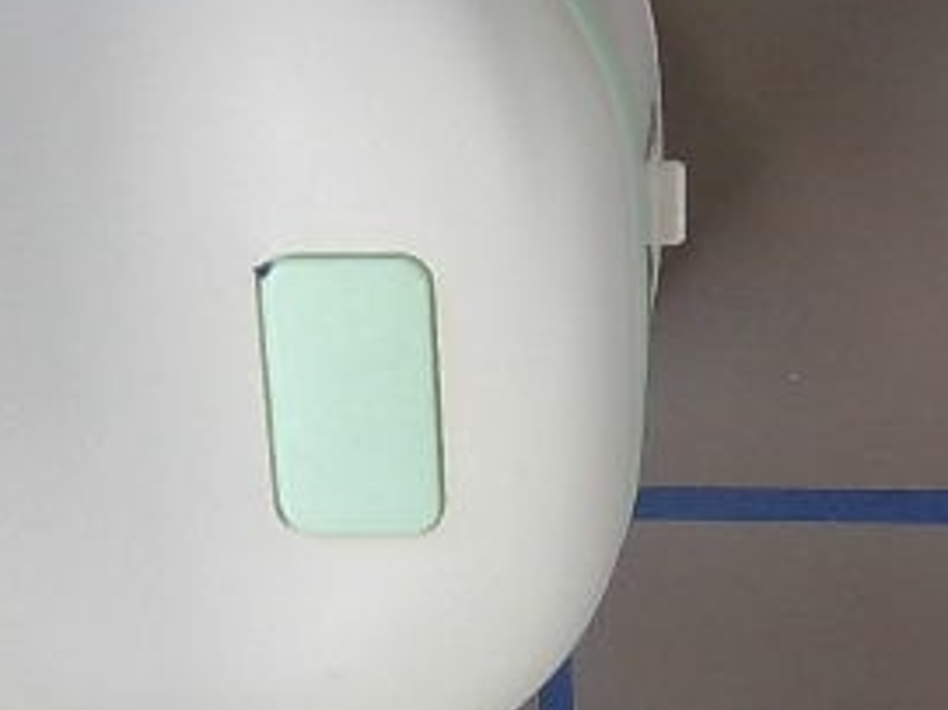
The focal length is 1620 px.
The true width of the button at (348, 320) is 0.025 m.
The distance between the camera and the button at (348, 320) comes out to 0.238 m.
